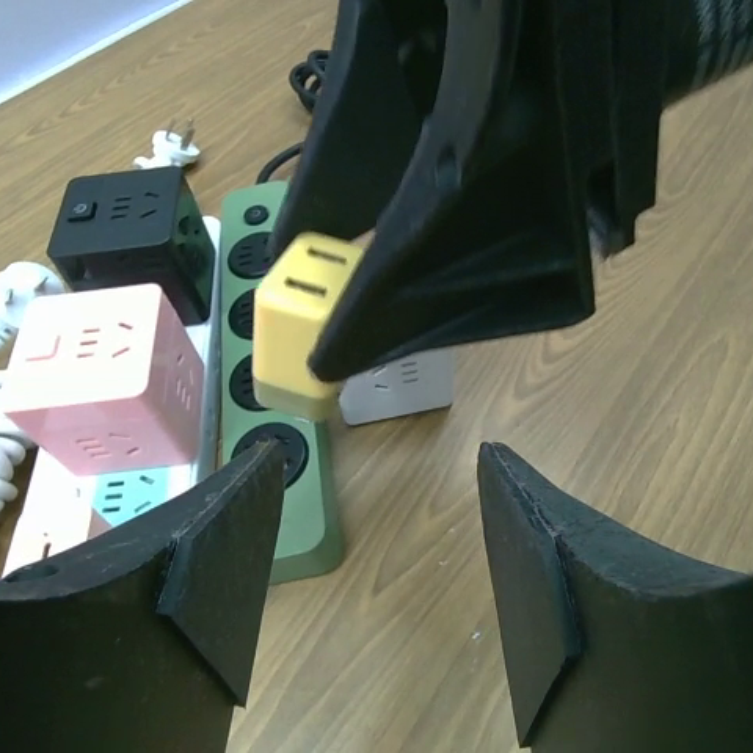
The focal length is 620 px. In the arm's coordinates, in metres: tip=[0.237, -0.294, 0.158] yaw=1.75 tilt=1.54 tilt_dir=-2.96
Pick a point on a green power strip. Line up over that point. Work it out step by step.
Green power strip: pixel (311, 548)
Spot straight below the gripper: (414, 627)
Gap right in the picture ≈ -0.041 m
Gap up in the picture ≈ 0.024 m
Picture right, in the arm's axes = (cos(yaw), sin(yaw)) = (cos(1.75), sin(1.75)) = (-0.178, 0.984)
Picture up, in the arm's axes = (-sin(yaw), cos(yaw)) = (-0.984, -0.178)
Move = gap right × picture right + gap up × picture up = -0.041 × (-0.178, 0.984) + 0.024 × (-0.984, -0.178) = (-0.016, -0.045) m
New position = tip + move = (0.237, -0.294) + (-0.016, -0.045) = (0.221, -0.339) m
Distance to move = √((-0.016)² + (-0.045)²) = 0.048 m
Lined up already (within 0.02 m)? 0.048 ≥ 0.02, so no
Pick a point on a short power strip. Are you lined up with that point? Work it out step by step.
Short power strip: pixel (71, 509)
Spot straight below the gripper: (414, 627)
Gap right in the picture ≈ -0.123 m
Gap up in the picture ≈ 0.024 m
Picture right, in the arm's axes = (cos(yaw), sin(yaw)) = (cos(1.75), sin(1.75)) = (-0.178, 0.984)
Picture up, in the arm's axes = (-sin(yaw), cos(yaw)) = (-0.984, -0.178)
Move = gap right × picture right + gap up × picture up = -0.123 × (-0.178, 0.984) + 0.024 × (-0.984, -0.178) = (-0.002, -0.125) m
New position = tip + move = (0.237, -0.294) + (-0.002, -0.125) = (0.235, -0.419) m
Distance to move = √((-0.002)² + (-0.125)²) = 0.125 m
Lined up (within 0.02 m)? 0.125 ≥ 0.02, so no
